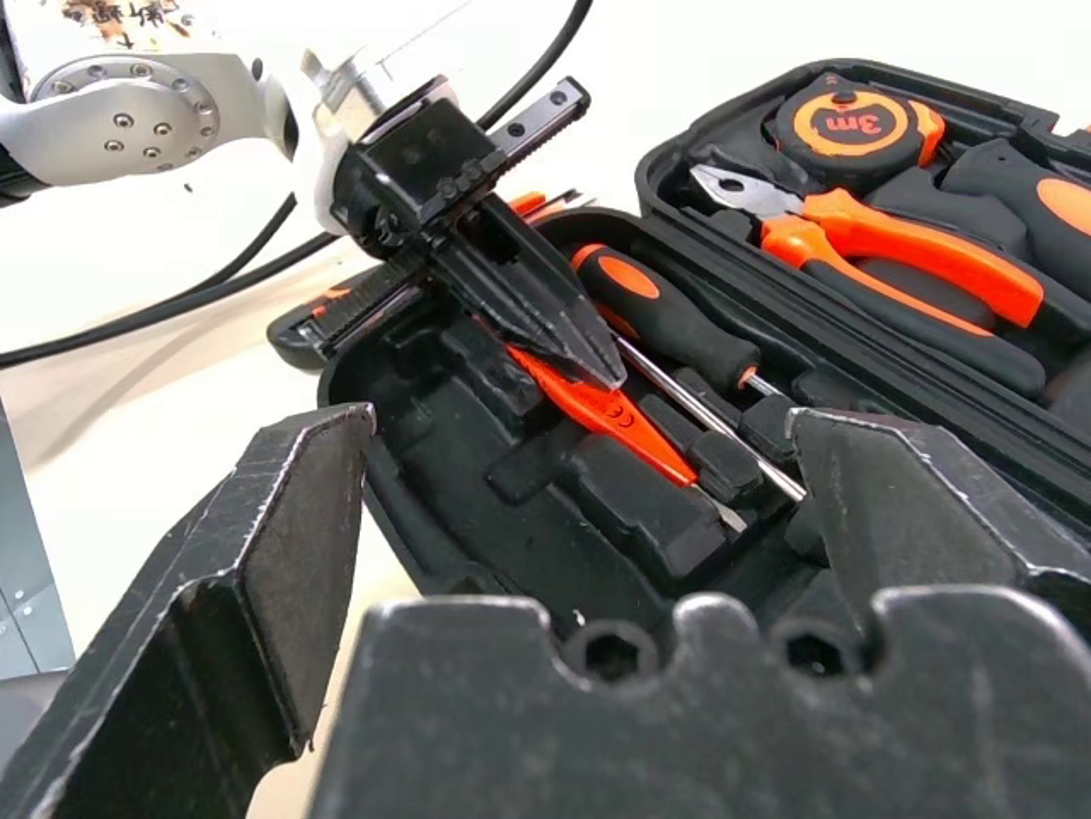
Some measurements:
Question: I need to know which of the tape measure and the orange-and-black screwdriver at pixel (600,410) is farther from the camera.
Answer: The tape measure.

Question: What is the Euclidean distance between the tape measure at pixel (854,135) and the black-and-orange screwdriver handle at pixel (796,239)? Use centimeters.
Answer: 7.3 cm.

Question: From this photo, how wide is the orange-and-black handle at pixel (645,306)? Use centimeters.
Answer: 2.2 cm.

